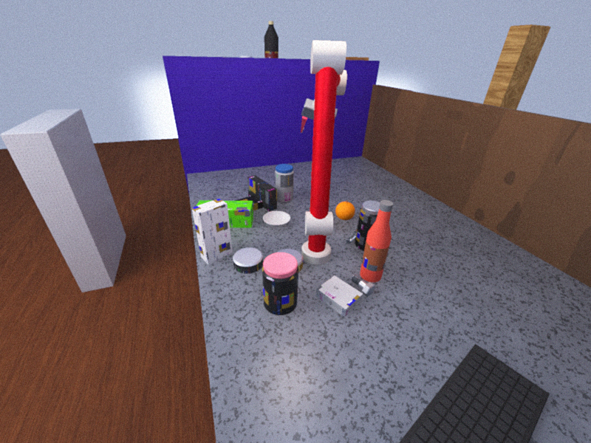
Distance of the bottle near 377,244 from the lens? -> approx. 27.5 in
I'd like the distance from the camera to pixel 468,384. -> approx. 20.3 in
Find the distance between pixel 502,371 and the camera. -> approx. 21.3 in
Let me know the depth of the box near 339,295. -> approx. 26.8 in
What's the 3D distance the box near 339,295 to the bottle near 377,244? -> approx. 6.3 in
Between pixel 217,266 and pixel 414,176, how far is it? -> approx. 39.7 in
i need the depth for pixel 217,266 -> approx. 31.5 in
